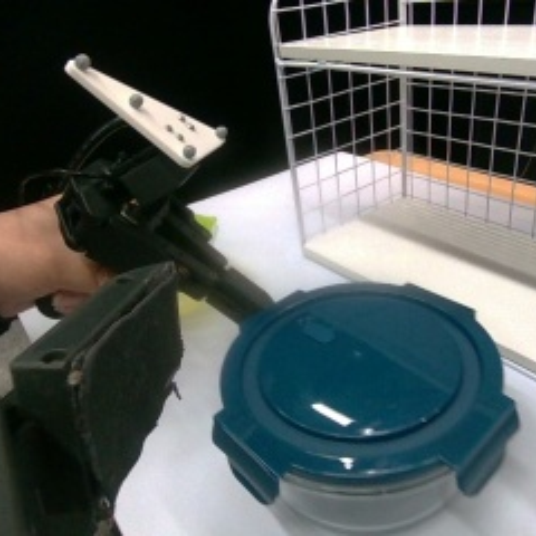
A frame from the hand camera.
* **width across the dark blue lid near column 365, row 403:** 0.137 meters.
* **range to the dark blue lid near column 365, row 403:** 0.231 meters.
